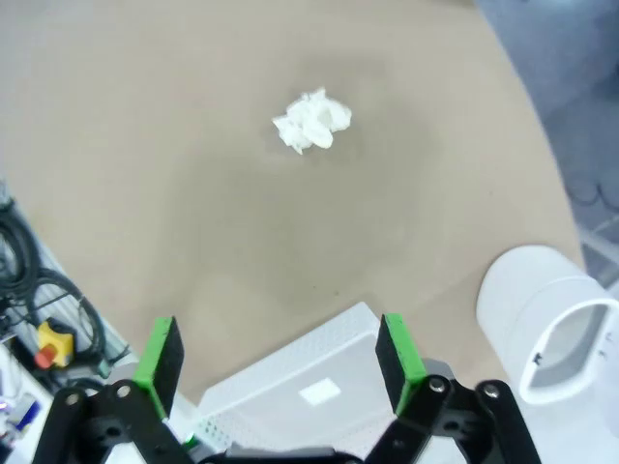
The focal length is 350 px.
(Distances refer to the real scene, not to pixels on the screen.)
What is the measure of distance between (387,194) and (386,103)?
0.305ft

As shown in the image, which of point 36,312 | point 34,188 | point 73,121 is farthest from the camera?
point 36,312

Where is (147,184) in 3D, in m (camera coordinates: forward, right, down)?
(0.359, -0.179, -0.062)

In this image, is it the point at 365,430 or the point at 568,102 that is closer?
the point at 365,430

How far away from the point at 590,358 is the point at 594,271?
1620mm

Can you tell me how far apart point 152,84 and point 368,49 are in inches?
8.78

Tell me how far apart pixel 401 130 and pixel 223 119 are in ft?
0.584

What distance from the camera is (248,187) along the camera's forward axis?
1.174 ft

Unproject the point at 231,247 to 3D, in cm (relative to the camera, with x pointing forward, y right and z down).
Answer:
(38.4, -8.6, 0.8)

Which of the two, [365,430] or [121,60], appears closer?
[121,60]

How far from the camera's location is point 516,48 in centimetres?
104.2

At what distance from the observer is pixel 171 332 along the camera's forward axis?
130mm

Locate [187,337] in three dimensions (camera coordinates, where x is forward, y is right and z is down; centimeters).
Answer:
(43.4, -16.1, 12.8)

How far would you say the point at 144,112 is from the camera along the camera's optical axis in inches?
12.98

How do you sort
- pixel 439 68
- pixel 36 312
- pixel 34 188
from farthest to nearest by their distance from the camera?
pixel 36 312 > pixel 34 188 > pixel 439 68

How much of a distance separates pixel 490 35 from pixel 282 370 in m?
0.428

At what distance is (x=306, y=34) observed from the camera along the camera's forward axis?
29.9 centimetres

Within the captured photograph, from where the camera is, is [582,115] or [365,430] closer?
[365,430]

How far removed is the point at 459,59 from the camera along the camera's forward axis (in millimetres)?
300

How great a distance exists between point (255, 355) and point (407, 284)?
21.3cm

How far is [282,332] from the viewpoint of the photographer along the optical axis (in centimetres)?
42.4

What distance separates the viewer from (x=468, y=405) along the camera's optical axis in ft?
0.302

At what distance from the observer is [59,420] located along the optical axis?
0.236 ft
